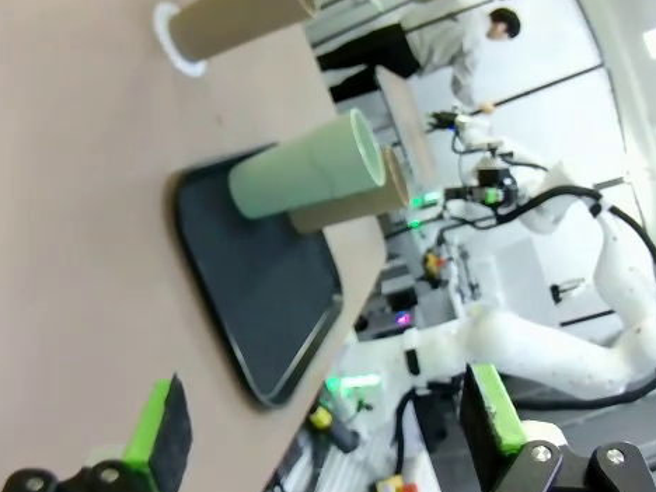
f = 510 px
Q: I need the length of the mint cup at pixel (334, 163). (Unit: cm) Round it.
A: ~18 cm
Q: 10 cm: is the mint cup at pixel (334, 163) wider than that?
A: no
